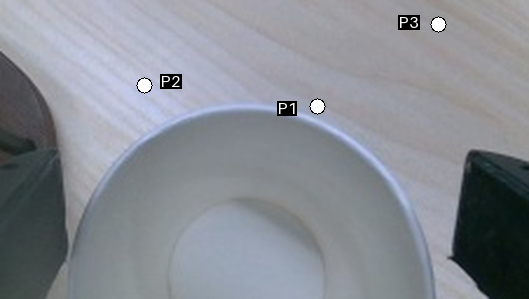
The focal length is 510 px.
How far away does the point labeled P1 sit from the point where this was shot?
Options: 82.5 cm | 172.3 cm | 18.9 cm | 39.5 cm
18.9 cm
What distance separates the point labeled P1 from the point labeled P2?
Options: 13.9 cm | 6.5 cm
6.5 cm
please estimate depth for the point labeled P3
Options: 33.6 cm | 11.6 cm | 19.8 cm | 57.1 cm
19.8 cm
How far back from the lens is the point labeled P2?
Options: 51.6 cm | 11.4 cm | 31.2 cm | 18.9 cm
18.9 cm
